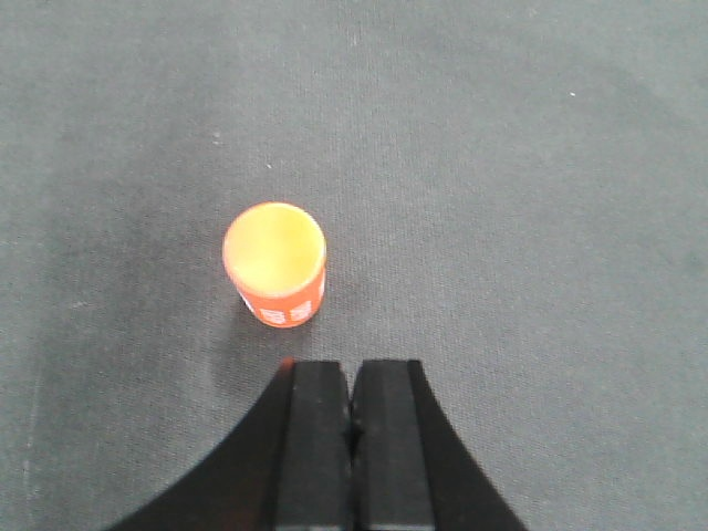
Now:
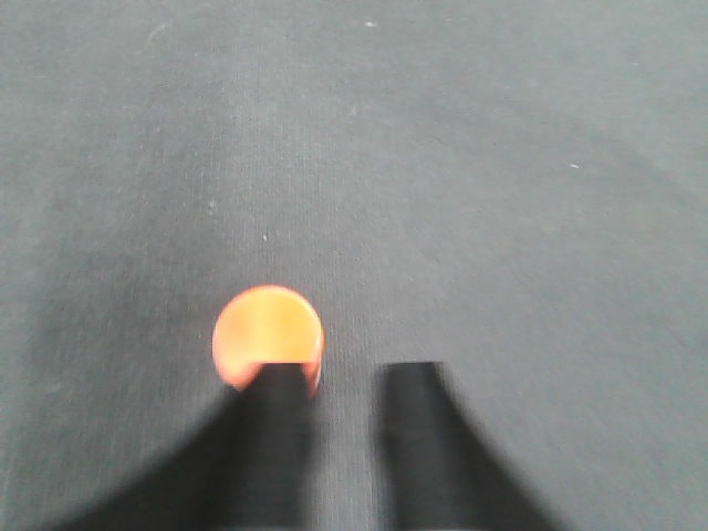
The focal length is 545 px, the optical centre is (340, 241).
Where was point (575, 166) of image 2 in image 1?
[573, 94]
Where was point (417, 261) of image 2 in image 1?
[417, 188]
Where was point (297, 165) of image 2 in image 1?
[299, 96]
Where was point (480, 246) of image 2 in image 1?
[478, 172]
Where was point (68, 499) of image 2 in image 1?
[92, 404]
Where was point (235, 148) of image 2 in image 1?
[238, 80]
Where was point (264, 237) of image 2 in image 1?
[269, 165]
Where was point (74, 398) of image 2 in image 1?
[94, 315]
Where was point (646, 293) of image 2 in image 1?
[638, 215]
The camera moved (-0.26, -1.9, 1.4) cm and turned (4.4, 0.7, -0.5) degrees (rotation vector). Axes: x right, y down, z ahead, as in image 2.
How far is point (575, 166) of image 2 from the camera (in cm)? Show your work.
Match in image 1: (573, 94)
Lens distortion: small
Corrected for the turn = (573, 94) rotated by (-4.4, -0.7, 0.5) degrees = (562, 141)
Shift in y = 141 − 166 = -25 px
Pixels from centre = 141 − 241 = -100 px
Depth = (focal length × move down − pixels from centre × move ahead) / shift = (545 × (-1.9) − (-100) × 1.4) / (-25) = (-1035.5 − (-140)) / (-25) = -895.5 / (-25) = 35.8 cm
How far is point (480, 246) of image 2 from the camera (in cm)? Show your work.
Match in image 1: (478, 172)
Lens distortion: small
Corrected for the turn = (478, 172) rotated by (-4.4, -0.7, 0.5) degrees = (470, 216)
Shift in y = 216 − 246 = -30 px
Pixels from centre = 216 − 241 = -25 px
Depth = (focal length × move down − pixels from centre × move ahead) / shift = (545 × (-1.9) − (-25) × 1.4) / (-30) = (-1035.5 − (-35)) / (-30) = -1000.5 / (-30) = 33.4 cm
